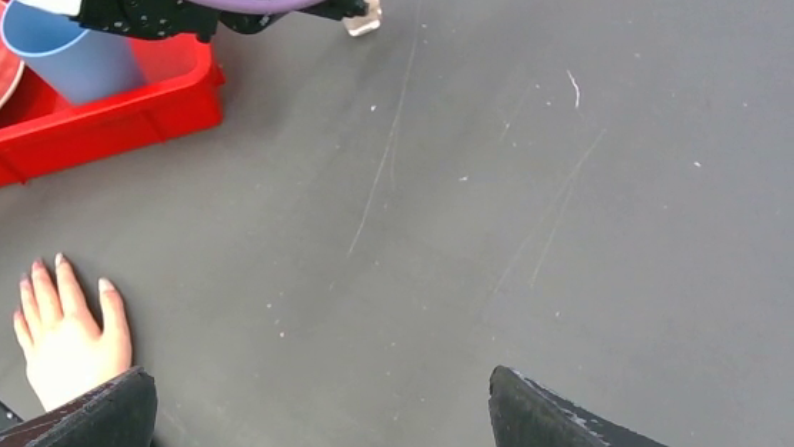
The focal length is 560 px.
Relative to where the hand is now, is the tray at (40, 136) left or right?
Left
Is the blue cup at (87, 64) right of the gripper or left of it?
Left
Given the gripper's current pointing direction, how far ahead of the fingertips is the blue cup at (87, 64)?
0.352 m
